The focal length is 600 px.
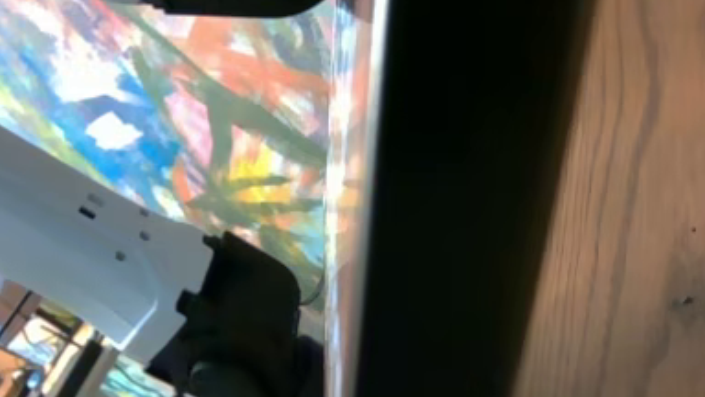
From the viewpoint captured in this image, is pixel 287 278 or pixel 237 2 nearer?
pixel 237 2

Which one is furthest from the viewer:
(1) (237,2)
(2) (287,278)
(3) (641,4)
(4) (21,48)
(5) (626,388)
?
(4) (21,48)

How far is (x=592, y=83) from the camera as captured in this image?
1.466 feet

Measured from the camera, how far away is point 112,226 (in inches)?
11.60

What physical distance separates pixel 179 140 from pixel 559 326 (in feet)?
3.356

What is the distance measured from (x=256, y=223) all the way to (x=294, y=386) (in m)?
1.047

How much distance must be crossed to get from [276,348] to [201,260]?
6.4 centimetres

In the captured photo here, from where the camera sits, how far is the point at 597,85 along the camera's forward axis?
0.441 meters

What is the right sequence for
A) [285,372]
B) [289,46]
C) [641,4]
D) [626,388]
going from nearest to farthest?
[626,388] → [285,372] → [641,4] → [289,46]

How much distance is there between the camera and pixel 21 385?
102.03 inches

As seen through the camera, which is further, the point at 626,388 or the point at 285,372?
the point at 285,372

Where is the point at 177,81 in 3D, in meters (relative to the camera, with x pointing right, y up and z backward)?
(-0.319, 0.211, -1.088)

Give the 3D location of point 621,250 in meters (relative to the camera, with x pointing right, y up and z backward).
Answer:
(0.147, -0.029, -0.326)

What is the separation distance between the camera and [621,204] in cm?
34.8

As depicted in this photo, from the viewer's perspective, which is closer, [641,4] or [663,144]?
[663,144]

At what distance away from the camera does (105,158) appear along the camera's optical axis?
1.342m

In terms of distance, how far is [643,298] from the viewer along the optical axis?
297mm

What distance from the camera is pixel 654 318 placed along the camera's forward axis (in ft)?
0.935

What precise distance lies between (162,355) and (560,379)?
0.678 feet

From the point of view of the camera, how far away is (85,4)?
101.8 cm

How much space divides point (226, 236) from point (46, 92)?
108.0 centimetres

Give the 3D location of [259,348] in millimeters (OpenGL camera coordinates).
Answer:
(-50, -81, -319)

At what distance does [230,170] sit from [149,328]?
3.187ft
